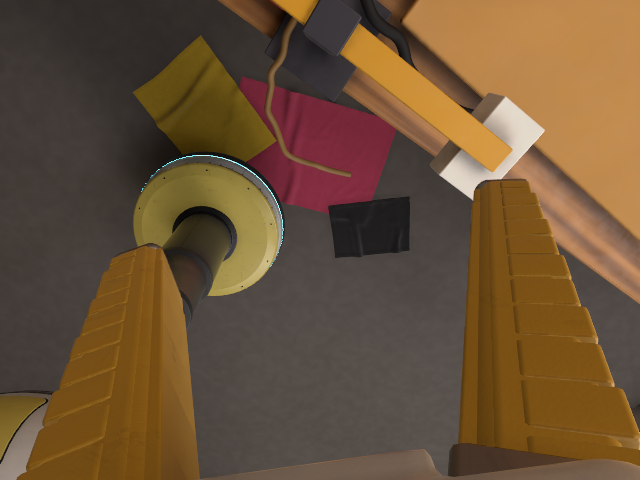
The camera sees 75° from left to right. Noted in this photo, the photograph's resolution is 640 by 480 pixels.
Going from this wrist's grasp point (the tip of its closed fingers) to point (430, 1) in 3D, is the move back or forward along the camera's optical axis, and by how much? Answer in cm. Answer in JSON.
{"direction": "forward", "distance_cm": 38.7}

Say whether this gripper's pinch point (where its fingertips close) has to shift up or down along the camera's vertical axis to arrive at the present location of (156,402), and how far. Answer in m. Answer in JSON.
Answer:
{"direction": "down", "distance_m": 0.031}

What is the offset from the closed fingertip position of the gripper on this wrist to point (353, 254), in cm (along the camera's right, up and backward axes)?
(12.9, -5.4, -143.0)

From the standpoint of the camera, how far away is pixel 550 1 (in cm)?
55.7

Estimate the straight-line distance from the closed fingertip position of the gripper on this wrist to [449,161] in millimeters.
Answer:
322

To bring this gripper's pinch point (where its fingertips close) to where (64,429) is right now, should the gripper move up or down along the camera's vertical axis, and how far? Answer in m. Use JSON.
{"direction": "down", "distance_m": 0.034}

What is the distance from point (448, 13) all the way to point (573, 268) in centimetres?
141.8

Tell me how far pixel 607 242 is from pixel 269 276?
1.165 m

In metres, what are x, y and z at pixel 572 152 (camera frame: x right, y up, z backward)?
(0.389, 0.135, -0.640)

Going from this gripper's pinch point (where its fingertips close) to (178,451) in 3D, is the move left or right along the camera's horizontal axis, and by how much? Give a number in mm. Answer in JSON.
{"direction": "left", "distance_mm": 28}

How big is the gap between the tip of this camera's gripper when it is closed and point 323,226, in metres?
1.391

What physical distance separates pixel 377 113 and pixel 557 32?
0.264 meters

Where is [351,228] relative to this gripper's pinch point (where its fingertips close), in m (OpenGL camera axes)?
(0.118, 0.044, -1.380)

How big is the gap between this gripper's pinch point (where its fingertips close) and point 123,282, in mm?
73

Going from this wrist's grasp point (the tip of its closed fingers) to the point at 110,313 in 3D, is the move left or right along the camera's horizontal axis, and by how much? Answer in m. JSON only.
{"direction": "left", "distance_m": 0.058}

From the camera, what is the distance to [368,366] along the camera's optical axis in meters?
1.836

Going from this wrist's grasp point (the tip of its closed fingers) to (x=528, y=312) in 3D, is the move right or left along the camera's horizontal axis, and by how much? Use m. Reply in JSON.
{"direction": "right", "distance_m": 0.041}

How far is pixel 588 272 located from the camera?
5.393 ft

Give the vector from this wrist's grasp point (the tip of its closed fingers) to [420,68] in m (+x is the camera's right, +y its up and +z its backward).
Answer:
(0.148, 0.254, -0.442)

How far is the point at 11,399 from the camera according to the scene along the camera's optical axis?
46.1 cm
